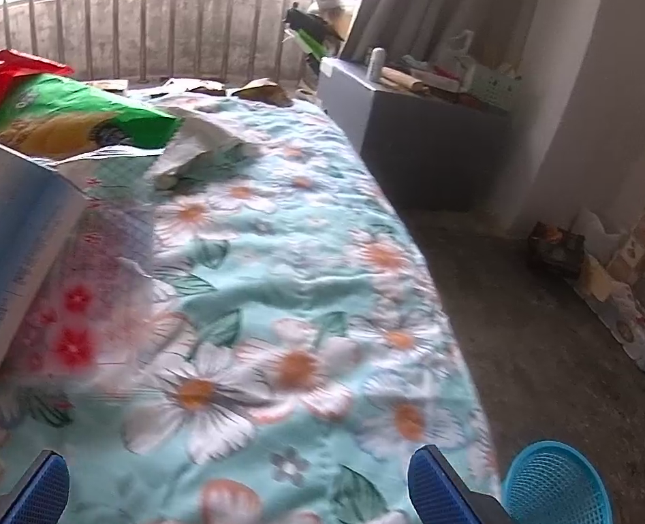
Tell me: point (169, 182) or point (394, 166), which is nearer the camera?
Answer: point (169, 182)
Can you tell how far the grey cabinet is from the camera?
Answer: ~1.23 m
